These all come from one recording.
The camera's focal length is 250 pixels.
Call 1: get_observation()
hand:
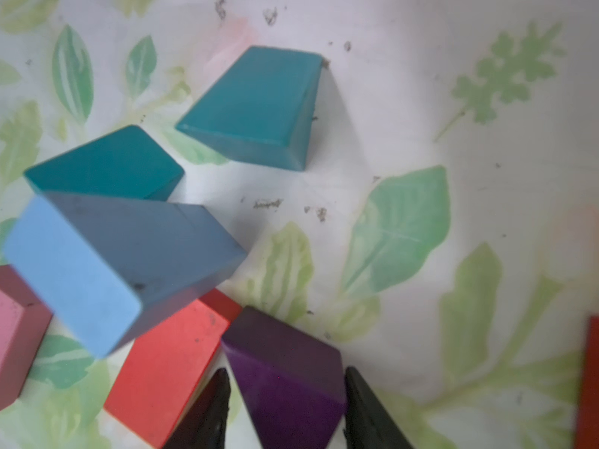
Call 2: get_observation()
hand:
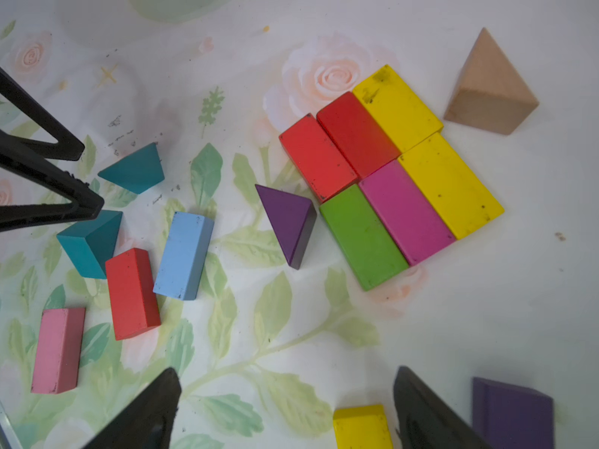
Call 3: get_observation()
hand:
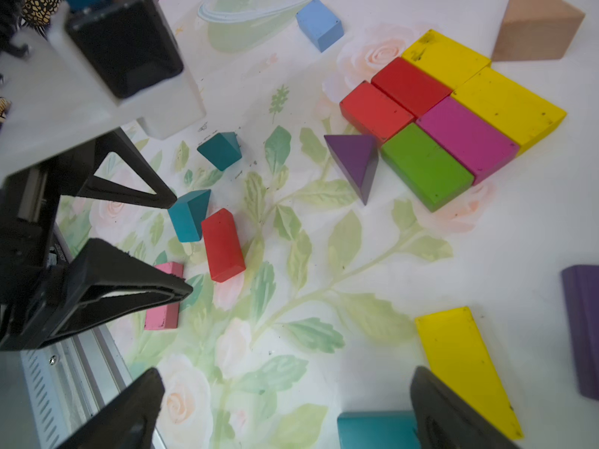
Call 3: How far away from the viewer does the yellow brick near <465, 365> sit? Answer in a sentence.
Its depth is about 5.5 inches.

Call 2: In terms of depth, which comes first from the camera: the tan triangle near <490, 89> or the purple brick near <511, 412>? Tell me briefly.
Should be the purple brick.

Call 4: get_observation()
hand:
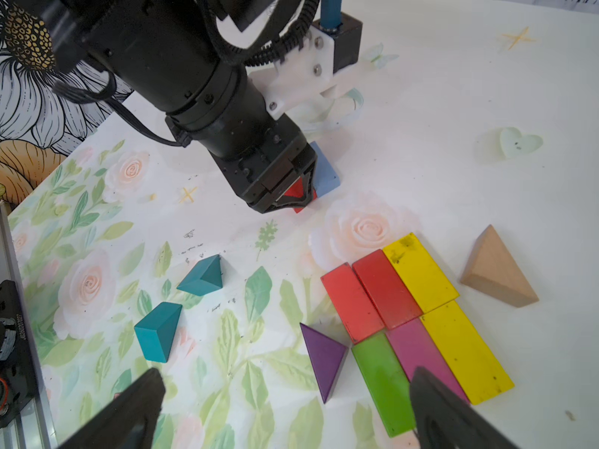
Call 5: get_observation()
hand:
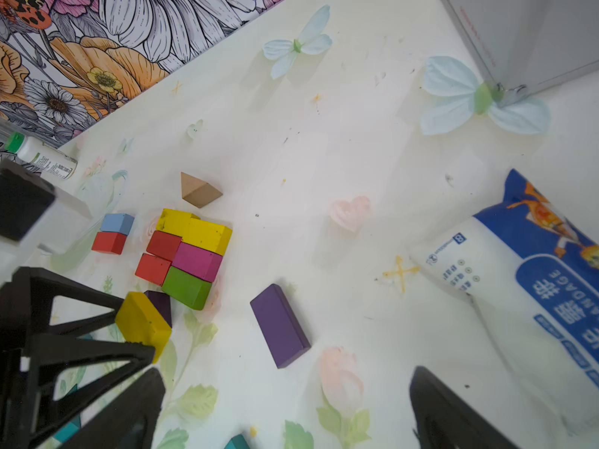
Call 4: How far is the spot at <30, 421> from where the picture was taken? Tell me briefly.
10.5 inches.

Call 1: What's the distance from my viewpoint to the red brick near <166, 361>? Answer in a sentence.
The camera is 3.7 inches from the red brick near <166, 361>.

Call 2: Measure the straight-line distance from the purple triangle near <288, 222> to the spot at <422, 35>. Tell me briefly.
Estimated: 6.8 inches.

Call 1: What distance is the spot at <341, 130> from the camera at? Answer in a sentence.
It's roughly 3.8 inches from the lens.

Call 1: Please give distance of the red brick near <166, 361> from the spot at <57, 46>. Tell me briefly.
Approximately 5.3 inches.

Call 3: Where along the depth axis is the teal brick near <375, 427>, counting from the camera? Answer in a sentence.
I'd estimate 5.6 inches.

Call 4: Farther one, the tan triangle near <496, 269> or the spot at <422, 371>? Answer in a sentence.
It's the tan triangle near <496, 269>.

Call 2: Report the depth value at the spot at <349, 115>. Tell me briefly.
7.2 inches or so.

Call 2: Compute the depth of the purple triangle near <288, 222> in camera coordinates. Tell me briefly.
Estimated at 6.2 inches.

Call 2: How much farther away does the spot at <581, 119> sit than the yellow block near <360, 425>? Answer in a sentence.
Depth difference is 1.2 inches.

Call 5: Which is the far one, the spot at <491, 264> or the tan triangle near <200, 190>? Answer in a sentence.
The farther one is the tan triangle near <200, 190>.

